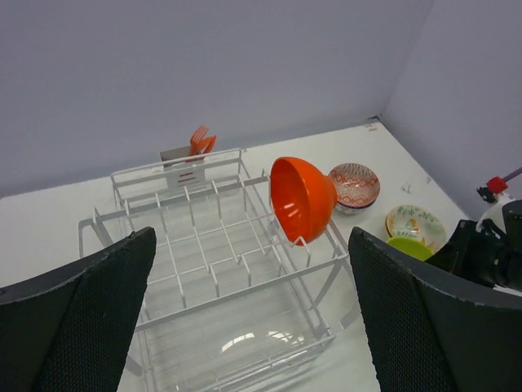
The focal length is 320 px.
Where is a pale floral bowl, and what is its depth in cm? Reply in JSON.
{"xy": [409, 220], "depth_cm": 70.3}
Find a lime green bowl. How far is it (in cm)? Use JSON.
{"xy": [410, 247], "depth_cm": 60.2}
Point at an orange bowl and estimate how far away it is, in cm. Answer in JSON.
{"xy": [308, 189], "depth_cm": 34.5}
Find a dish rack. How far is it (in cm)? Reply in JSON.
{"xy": [231, 320], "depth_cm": 56.4}
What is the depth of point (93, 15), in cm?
51.5
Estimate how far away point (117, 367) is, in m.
0.114
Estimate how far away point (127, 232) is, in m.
0.655
